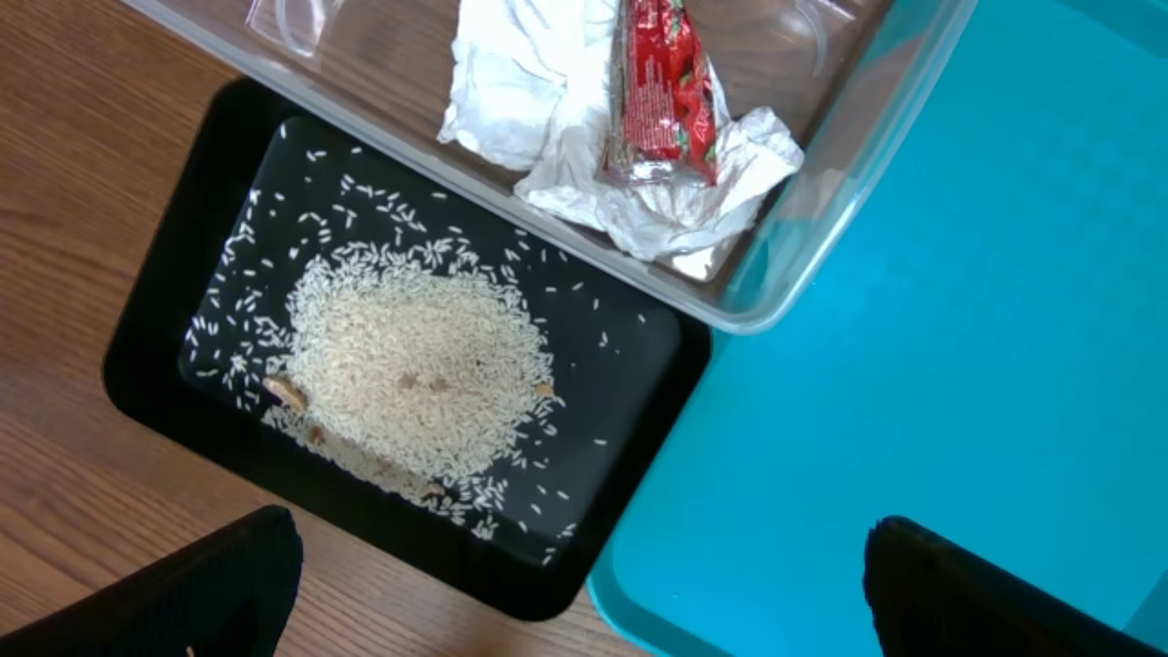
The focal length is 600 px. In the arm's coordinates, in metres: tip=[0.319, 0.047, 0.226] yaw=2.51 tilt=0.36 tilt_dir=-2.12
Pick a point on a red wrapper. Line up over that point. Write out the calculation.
Red wrapper: at (659, 148)
Going straight down, the gripper lands at: (597, 352)
Gap right in the image ≈ 0.027 m
Gap up in the image ≈ 0.098 m
Image right, in the arm's axes = (cos(yaw), sin(yaw)) = (cos(2.51), sin(2.51)) = (-0.807, 0.590)
Image up, in the arm's axes = (-sin(yaw), cos(yaw)) = (-0.590, -0.807)
Move = gap right × image right + gap up × image up = 0.027 × (-0.807, 0.590) + 0.098 × (-0.590, -0.807) = (-0.080, -0.063) m
Target = tip + move = (0.319, 0.047) + (-0.080, -0.063) = (0.239, -0.016) m
Length of the move = √((-0.080)² + (-0.063)²) = 0.102 m
Lined up before moving (within 0.02 m)? 0.102 ≥ 0.02, so no
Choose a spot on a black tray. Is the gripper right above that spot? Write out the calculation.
Black tray: at (497, 572)
Going straight down, the gripper lands at: (597, 352)
Gap right in the image ≈ -0.054 m
Gap up in the image ≈ -0.124 m
Image right, in the arm's axes = (cos(yaw), sin(yaw)) = (cos(2.51), sin(2.51)) = (-0.807, 0.590)
Image up, in the arm's axes = (-sin(yaw), cos(yaw)) = (-0.590, -0.807)
Move = gap right × image right + gap up × image up = -0.054 × (-0.807, 0.590) + (-0.124) × (-0.590, -0.807) = (0.117, 0.068) m
Target = tip + move = (0.319, 0.047) + (0.117, 0.068) = (0.436, 0.115) m
Length of the move = √(0.117² + 0.068²) = 0.135 m
Lined up (within 0.02 m)? 0.135 ≥ 0.02, so no
